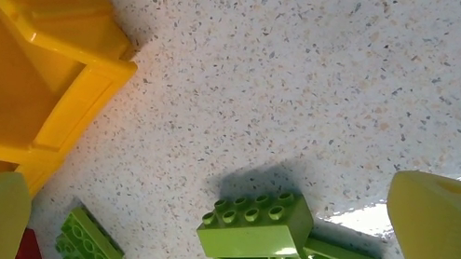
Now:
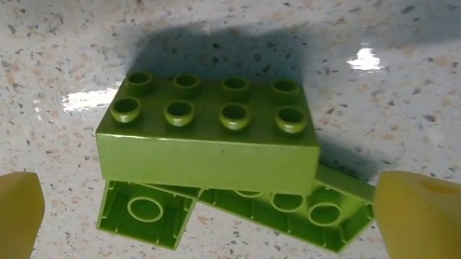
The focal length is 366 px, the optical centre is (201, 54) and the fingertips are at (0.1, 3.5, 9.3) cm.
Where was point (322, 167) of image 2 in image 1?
[321, 243]
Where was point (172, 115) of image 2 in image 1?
[224, 217]
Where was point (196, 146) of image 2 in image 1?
[235, 232]
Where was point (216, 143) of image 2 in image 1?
[243, 228]
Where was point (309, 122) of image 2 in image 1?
[289, 213]
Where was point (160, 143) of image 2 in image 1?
[221, 231]
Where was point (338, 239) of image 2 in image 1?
out of view
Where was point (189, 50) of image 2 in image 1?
[241, 184]
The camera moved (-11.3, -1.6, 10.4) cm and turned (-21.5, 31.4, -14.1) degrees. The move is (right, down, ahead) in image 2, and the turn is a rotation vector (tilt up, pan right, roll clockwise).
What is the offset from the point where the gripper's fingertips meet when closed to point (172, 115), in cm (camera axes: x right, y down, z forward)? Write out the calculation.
In image 1: (224, 217)
Lens distortion: small
Corrected for the turn = (224, 217) rotated by (21.5, -31.4, 14.1) degrees = (-12, 54)
Shift in x = -12 − 172 = -184 px
Pixels from centre = -12 − 201 = -213 px
Depth = (focal length × move right − pixels from centre × move ahead) ÷ shift = (366 × (-11.3) − (-213) × 10.4) ÷ (-184) = (-4135.8 − (-2215.2)) ÷ (-184) = -1920.6 ÷ (-184) = 10.4 cm
Right of the camera = (x − centre x) × depth ÷ focal length = (172 − 201) × 10.4 ÷ 366 = -0.8 cm
Down from the camera = (y − centre y) × depth ÷ focal length = (115 − 54) × 10.4 ÷ 366 = 1.7 cm
Offset = (right, down, depth) − fingertips = (-0.8, 1.7, 10.4) − (0.1, 3.5, 9.3) = (-0.9, -1.8, 1.1) cm
Between the fingers? no
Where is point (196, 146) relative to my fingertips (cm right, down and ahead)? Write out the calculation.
In image 1: (235, 232)
Lens distortion: small
Corrected for the turn = (235, 232) rotated by (21.5, -31.4, 14.1) degrees = (-2, 70)
Shift in x = -2 − 196 = -198 px
Pixels from centre = -2 − 201 = -203 px
Depth = (focal length × move right − pixels from centre × move ahead) ÷ shift = (366 × (-11.3) − (-203) × 10.4) ÷ (-198) = (-4135.8 − (-2111.2)) ÷ (-198) = -2024.6 ÷ (-198) = 10.2 cm
Right of the camera = (x − centre x) × depth ÷ focal length = (196 − 201) × 10.2 ÷ 366 = -0.1 cm
Down from the camera = (y − centre y) × depth ÷ focal length = (146 − 54) × 10.2 ÷ 366 = 2.6 cm
Offset = (right, down, depth) − fingertips = (-0.1, 2.6, 10.2) − (0.1, 3.5, 9.3) = (-0.2, -0.9, 0.9) cm
Between the fingers? maybe
